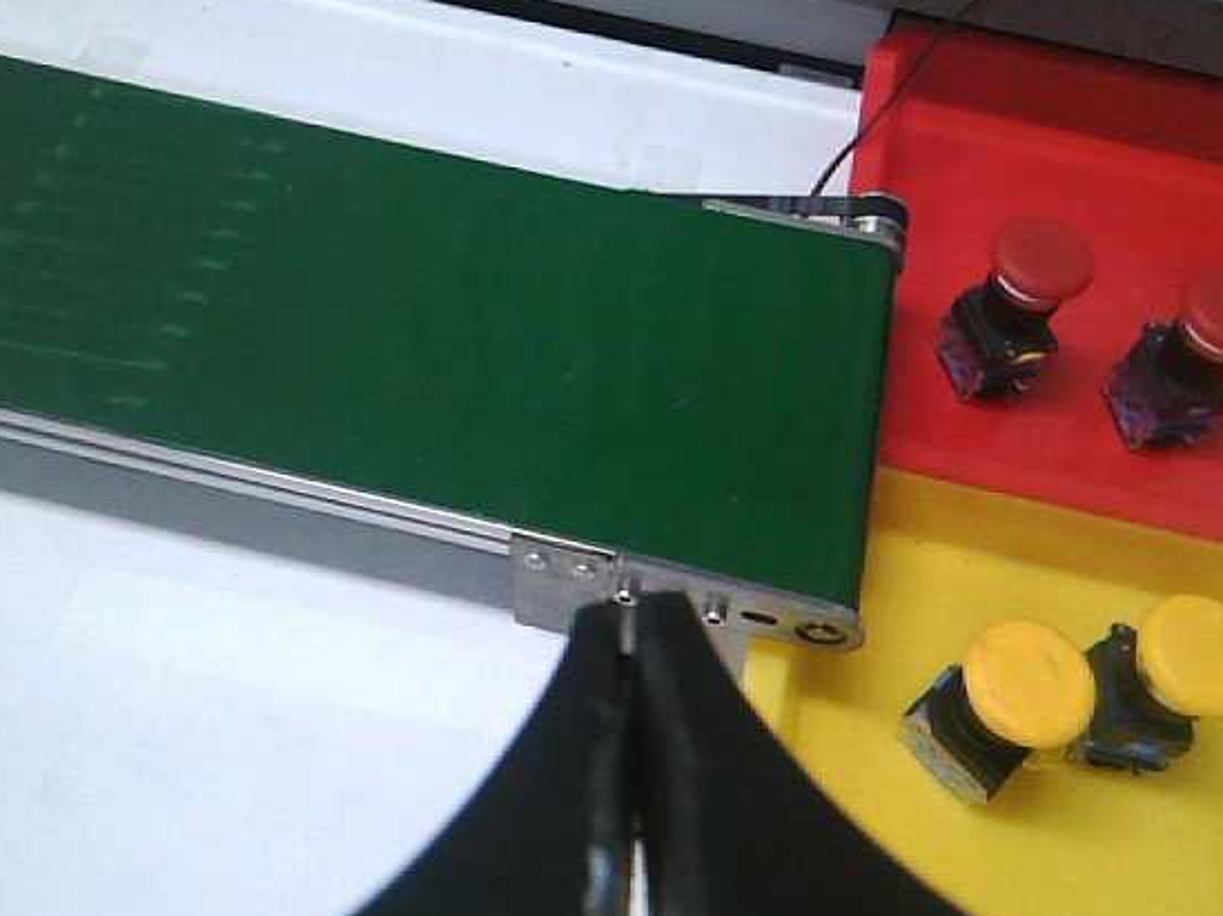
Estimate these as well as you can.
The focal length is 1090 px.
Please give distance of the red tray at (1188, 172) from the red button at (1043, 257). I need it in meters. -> 0.192 m
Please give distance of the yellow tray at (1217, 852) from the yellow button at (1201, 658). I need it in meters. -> 0.091 m
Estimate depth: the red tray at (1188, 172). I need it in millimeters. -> 545 mm
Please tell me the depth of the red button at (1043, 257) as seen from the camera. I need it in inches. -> 16.1 in
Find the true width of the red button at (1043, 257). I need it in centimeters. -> 3.7 cm
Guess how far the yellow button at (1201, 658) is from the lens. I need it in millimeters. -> 327 mm
